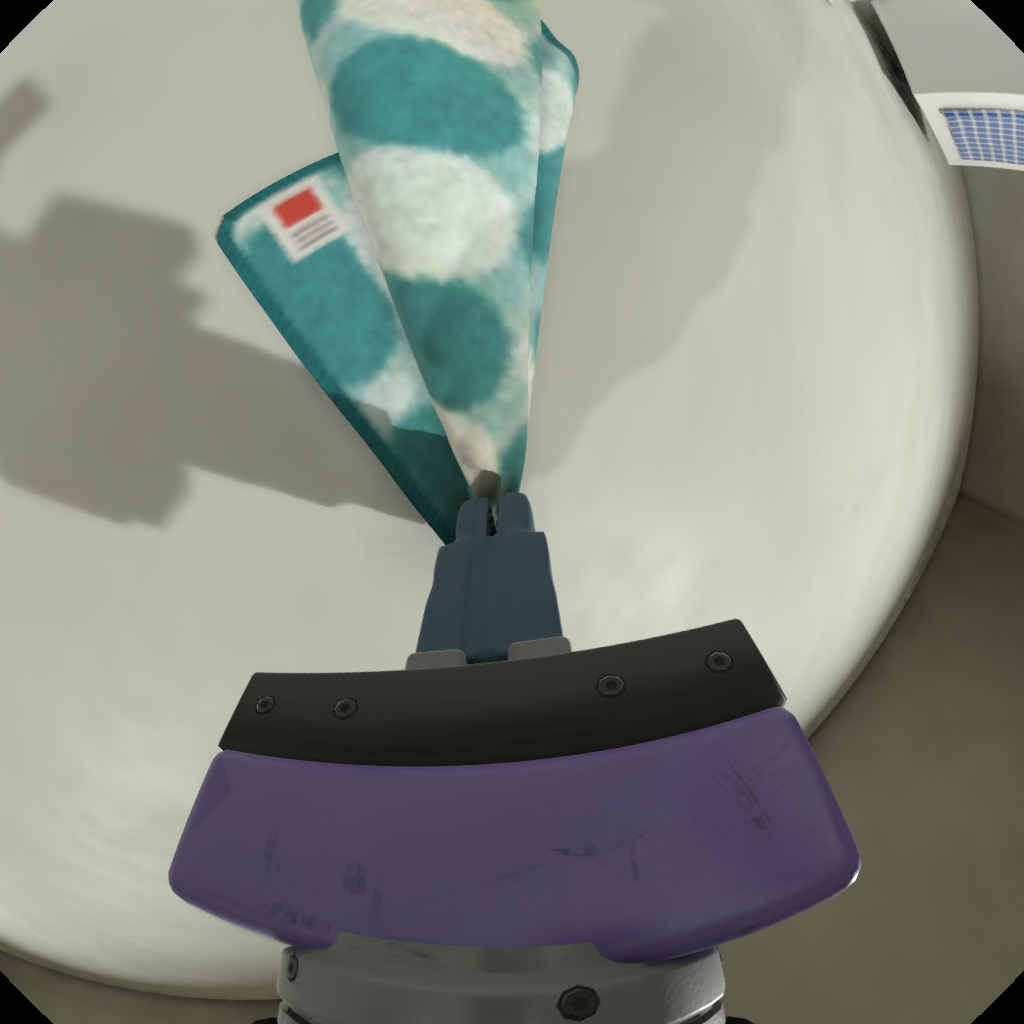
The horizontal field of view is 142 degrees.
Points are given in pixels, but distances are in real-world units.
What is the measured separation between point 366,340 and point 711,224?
19.5cm

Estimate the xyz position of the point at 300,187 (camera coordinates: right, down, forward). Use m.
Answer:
(-0.068, -0.104, 0.092)

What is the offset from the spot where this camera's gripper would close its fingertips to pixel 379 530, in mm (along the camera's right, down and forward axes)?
(-47, 1, 2)

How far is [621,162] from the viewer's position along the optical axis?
14.0 centimetres

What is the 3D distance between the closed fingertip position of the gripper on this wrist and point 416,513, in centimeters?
3.4

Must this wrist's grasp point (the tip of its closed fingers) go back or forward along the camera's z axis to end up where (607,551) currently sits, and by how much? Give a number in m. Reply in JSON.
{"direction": "forward", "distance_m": 0.058}

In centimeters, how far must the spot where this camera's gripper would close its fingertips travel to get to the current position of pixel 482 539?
3.2

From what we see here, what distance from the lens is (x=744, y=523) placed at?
264 mm

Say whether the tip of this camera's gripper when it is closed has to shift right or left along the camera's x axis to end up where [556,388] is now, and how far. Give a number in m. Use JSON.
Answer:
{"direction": "right", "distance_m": 0.023}

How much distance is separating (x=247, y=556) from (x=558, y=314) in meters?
0.156

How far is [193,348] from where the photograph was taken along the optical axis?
0.339 ft

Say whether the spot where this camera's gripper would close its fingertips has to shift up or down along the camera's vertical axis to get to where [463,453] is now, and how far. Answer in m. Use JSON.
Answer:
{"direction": "up", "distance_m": 0.026}

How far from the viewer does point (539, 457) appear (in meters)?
0.175

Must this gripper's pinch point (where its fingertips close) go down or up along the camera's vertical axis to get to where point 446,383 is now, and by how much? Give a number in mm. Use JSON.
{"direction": "up", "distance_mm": 46}

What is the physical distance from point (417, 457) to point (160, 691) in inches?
6.51

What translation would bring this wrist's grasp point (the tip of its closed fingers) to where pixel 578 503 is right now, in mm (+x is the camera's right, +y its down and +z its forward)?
(36, -10, 39)

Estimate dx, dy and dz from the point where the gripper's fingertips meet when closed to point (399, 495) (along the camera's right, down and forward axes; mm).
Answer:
(-39, -13, 1)

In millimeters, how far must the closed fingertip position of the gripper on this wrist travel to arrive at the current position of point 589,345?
88

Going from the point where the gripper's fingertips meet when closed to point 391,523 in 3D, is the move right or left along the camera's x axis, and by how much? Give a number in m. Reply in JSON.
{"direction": "left", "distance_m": 0.043}

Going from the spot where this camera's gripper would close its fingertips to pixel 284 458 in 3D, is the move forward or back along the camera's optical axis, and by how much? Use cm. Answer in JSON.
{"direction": "back", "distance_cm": 2.2}
